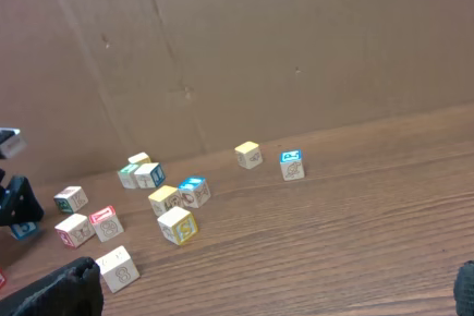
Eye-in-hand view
I need the distance from the fingertips to the letter cube at pixel (291, 158). No need to be exact. Answer in a sentence.
I'd put it at 39 centimeters.
